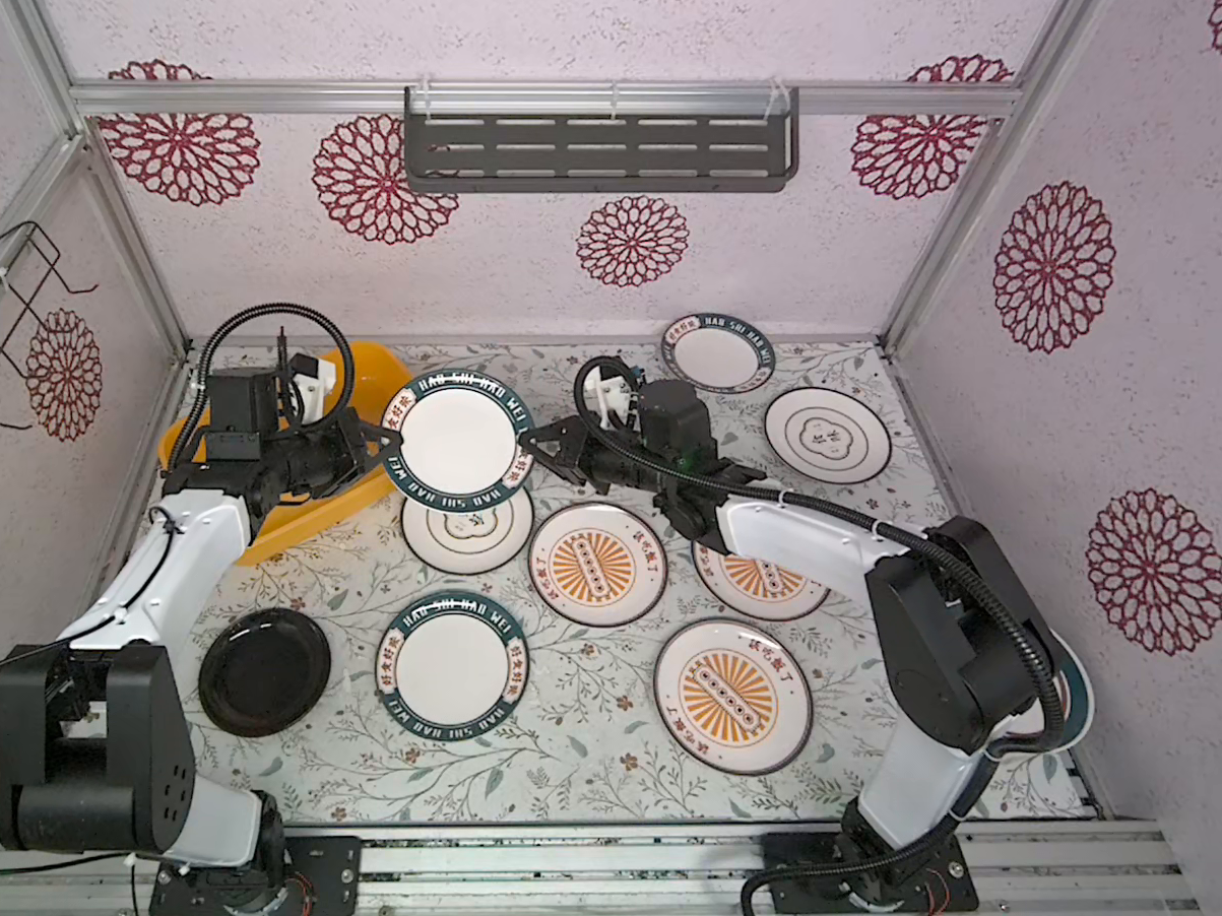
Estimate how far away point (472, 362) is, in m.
1.23
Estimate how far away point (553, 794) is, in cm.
80.7
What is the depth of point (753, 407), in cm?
116.3
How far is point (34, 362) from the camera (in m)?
0.91
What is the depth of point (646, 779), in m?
0.82
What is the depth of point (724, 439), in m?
1.12
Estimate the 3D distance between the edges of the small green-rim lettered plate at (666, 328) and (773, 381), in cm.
18.9
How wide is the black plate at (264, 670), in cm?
14.9
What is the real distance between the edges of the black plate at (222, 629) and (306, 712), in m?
0.15
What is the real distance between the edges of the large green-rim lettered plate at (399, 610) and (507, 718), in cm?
18.0
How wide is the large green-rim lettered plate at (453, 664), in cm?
17.5
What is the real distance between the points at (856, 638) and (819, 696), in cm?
9.5
